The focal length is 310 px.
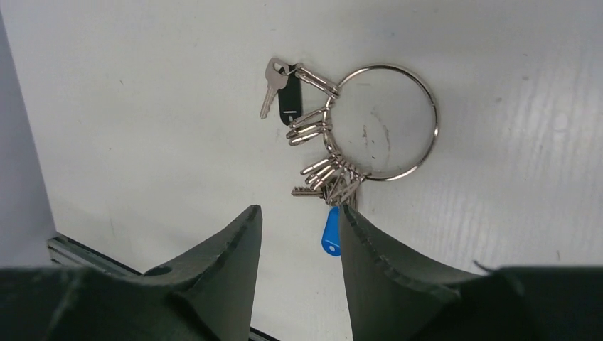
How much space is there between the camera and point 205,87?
0.296m

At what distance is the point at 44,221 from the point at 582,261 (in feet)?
2.652

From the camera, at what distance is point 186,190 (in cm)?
34.8

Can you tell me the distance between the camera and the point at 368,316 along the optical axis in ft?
0.267

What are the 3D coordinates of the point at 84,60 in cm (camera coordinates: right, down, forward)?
(-27.8, -14.4, 38.9)

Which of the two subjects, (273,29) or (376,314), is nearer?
(376,314)

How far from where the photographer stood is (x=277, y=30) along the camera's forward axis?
24.3 cm

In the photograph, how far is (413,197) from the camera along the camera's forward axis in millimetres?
222

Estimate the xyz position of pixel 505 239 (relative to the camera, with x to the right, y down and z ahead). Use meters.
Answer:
(0.133, 0.043, 0.199)

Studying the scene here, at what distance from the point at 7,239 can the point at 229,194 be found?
1.774 ft

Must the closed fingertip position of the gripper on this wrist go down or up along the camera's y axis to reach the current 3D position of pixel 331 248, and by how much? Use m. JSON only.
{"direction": "down", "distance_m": 0.047}

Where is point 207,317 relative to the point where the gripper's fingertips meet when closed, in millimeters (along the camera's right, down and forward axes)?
(-18, 12, -87)

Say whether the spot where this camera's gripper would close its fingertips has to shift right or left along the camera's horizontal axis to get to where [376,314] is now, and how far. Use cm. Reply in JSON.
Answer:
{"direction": "right", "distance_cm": 1.9}

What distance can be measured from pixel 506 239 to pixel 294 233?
6.55 inches

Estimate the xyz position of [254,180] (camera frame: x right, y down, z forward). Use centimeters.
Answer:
(-4.6, 0.7, 29.4)

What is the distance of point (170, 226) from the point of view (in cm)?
38.2

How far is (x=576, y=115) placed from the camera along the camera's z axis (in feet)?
0.546

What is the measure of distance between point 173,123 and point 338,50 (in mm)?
203

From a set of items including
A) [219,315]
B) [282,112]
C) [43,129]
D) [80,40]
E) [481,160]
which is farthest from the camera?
[43,129]

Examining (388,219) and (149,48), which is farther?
(149,48)

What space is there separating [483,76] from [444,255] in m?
0.124

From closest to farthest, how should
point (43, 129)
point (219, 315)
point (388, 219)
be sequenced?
1. point (219, 315)
2. point (388, 219)
3. point (43, 129)

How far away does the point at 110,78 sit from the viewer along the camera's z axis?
14.57 inches

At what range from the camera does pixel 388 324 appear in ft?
0.207

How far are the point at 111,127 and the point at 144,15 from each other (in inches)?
6.10

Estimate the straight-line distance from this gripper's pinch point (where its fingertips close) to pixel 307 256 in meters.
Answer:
0.148
